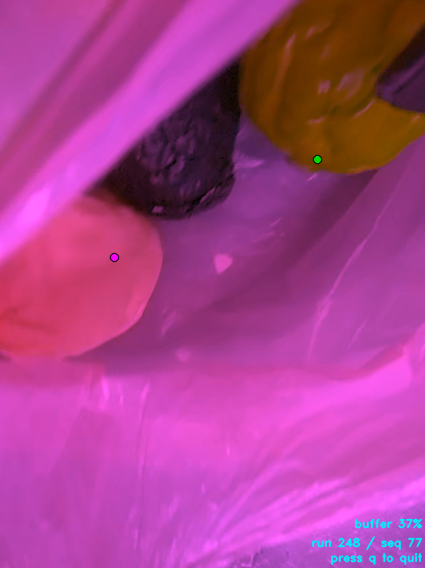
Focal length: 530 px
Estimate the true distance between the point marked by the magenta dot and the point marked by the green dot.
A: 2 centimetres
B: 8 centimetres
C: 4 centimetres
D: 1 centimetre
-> B
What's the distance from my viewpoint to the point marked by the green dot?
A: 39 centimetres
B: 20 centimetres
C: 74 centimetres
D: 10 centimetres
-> B
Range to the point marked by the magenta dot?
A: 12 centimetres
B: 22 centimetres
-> B
